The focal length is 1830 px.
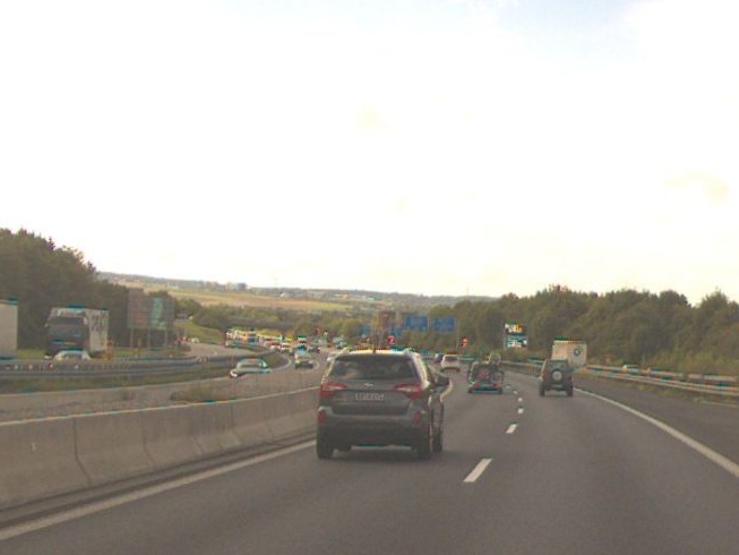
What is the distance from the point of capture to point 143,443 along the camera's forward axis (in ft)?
85.9

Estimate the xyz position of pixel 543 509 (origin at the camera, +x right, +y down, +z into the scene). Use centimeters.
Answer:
(188, 240, 1976)

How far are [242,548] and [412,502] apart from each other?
5.13 meters

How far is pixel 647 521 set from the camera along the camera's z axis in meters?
17.9

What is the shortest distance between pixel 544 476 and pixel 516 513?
633 cm

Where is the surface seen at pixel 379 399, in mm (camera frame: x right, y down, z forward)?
(161, 1741, 27589)

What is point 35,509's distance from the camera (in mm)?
19956

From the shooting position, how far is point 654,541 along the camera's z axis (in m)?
15.9

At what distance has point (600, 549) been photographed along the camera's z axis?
49.5 ft

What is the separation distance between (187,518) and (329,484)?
5.35 metres

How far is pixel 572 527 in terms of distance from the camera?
56.6 ft

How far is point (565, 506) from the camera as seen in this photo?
19.7 m

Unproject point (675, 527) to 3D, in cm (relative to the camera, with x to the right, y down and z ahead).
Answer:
(289, 227, 1718)

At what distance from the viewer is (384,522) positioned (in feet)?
59.4

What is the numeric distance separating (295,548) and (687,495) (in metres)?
7.59

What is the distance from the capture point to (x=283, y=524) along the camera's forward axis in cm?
1777
